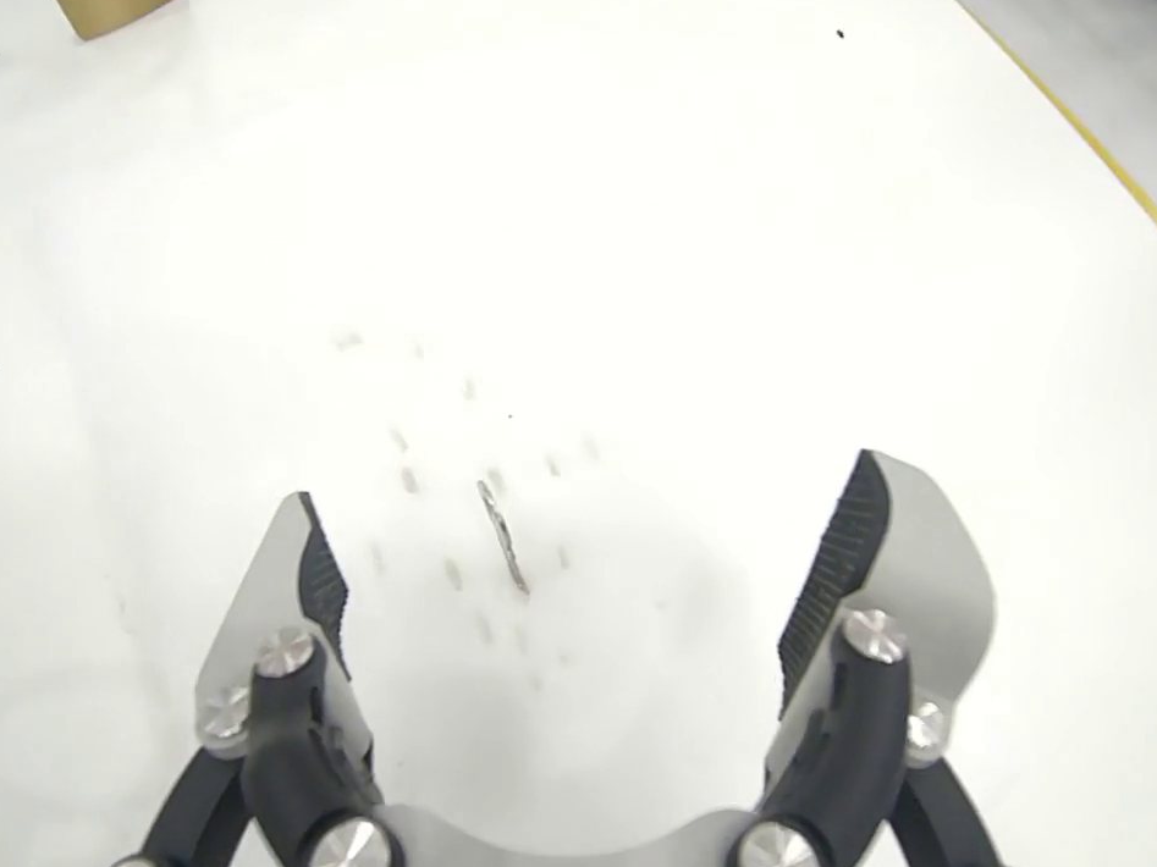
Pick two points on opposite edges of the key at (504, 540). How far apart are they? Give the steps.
Physical span ≈ 3.6 cm
Edge pixels: (481, 480), (525, 594)
Span in the image = √((525 - 481)² + (594 - 480)²) = 122 px
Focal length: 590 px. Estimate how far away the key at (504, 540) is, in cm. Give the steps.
Distance = focal length × physical span / span in the image = 590 × 3.6 / 122 = 17.4 cm
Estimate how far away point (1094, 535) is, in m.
0.193
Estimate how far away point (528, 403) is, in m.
0.184
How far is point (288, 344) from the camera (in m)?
0.183
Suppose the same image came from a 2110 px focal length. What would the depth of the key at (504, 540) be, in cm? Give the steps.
Distance = focal length × physical span / span in the image = 2110 × 3.6 / 122 = 62.3 cm
